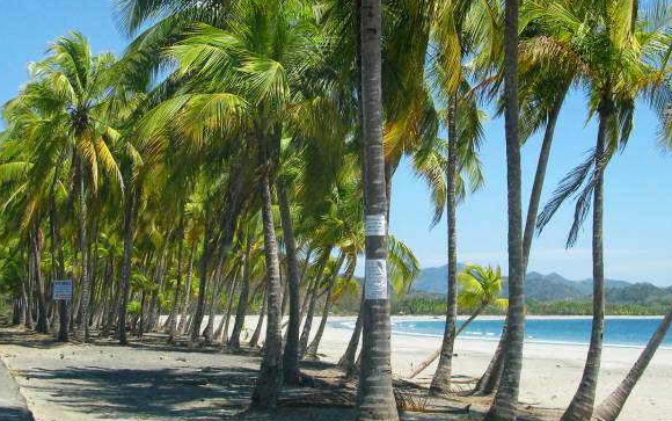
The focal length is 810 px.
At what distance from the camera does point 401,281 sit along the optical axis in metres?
26.8

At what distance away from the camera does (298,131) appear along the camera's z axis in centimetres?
1513

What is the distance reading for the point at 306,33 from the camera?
13.4 meters

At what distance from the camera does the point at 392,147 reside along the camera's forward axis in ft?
42.6

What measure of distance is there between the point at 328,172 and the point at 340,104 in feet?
4.89

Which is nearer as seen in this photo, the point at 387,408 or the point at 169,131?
the point at 387,408

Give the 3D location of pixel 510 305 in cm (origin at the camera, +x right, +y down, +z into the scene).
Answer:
(228, 124, 1052)

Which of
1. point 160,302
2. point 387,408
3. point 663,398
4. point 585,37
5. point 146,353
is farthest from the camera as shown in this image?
point 160,302

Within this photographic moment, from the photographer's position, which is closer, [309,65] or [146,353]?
[309,65]

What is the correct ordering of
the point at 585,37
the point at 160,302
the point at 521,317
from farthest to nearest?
the point at 160,302, the point at 585,37, the point at 521,317

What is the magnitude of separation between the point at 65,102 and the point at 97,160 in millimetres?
2508

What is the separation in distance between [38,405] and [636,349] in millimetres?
47602

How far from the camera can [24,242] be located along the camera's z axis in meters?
42.9

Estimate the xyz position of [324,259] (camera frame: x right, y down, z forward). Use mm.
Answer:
(-360, 1612, 26868)

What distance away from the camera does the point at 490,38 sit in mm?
12390

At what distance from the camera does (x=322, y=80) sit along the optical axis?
14.2 m

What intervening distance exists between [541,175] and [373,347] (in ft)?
21.5

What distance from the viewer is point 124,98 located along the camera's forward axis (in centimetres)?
2103

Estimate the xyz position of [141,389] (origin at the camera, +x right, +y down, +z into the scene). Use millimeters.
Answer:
(-3836, 3530, 16236)

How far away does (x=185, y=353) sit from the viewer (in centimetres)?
2768

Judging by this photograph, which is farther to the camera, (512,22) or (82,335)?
(82,335)

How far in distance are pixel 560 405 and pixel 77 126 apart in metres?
17.7

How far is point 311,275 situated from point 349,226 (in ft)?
17.4
